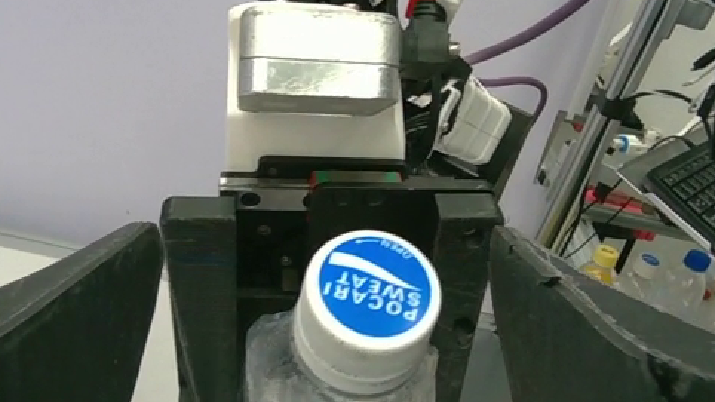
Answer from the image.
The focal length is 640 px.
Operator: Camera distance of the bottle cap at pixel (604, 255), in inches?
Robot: It's 33 inches away.
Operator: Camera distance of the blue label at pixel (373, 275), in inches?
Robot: It's 5 inches away.
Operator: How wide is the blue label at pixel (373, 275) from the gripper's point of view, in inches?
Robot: 1 inch, roughly.
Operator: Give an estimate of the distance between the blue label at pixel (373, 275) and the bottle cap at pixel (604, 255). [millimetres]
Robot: Roughly 777 millimetres.
